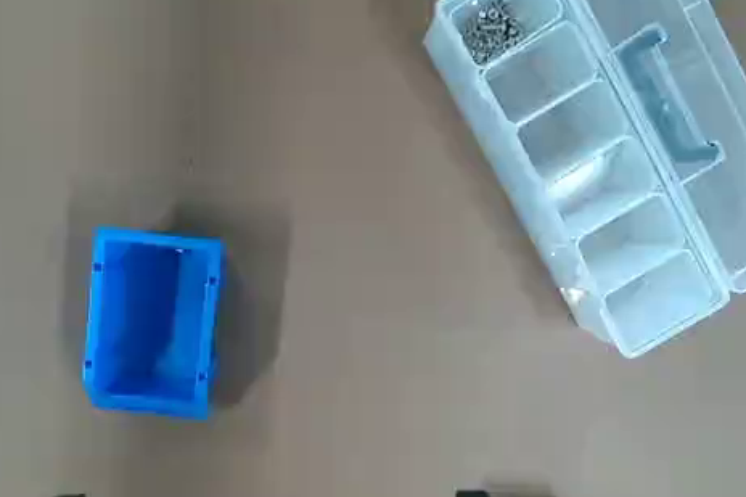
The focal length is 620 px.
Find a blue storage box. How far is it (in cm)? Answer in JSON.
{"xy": [155, 287], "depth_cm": 63.0}
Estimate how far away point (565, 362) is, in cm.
64.9
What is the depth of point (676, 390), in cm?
65.3
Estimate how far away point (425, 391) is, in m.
0.649
